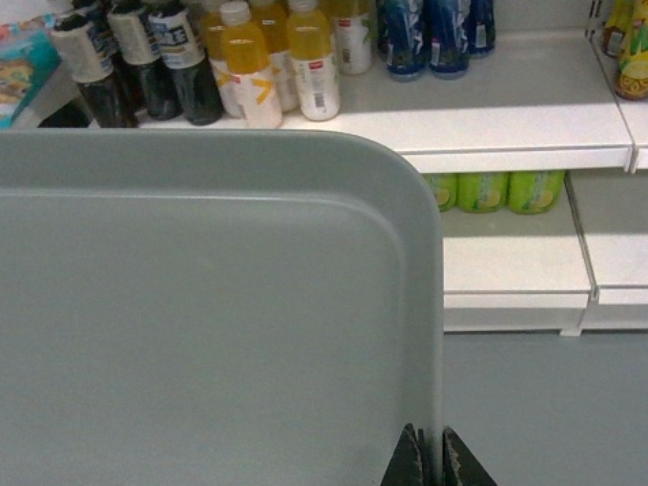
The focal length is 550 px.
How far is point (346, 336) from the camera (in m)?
0.127
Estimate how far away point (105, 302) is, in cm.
13.4
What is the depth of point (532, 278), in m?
1.002
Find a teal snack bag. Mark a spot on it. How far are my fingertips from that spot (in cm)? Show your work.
Where the fingertips would meet: pixel (419, 443), depth ≈ 10.1 cm
Teal snack bag: pixel (534, 189), depth ≈ 104.8 cm
Ahead = object depth - fingertip depth = 104.8 - 10.1 = 94.7 cm
Right of the fingertips ≈ 30.6 cm
Down from the fingertips ≈ -27.6 cm
Total distance = √(ahead² + right² + down²) = √(94.7² + 30.6² + (-27.6)²) = 103.3 cm
